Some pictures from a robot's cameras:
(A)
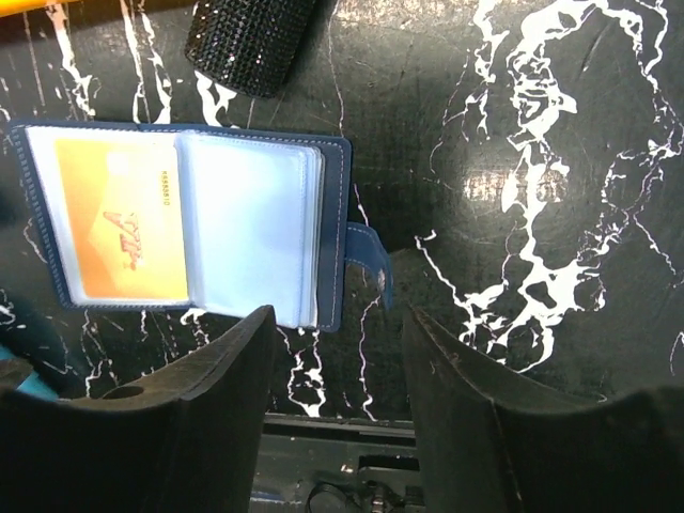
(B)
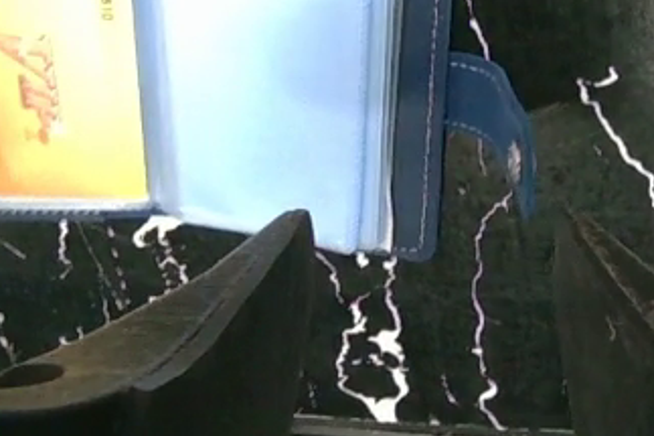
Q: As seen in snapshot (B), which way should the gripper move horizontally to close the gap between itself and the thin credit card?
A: Left.
